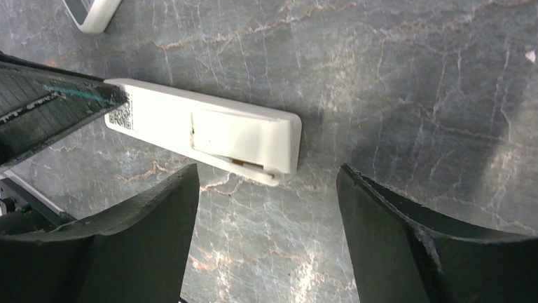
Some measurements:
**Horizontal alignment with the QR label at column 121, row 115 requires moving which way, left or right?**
It's left for the QR label at column 121, row 115.

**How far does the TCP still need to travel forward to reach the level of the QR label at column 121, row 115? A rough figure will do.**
Still 0.06 metres.

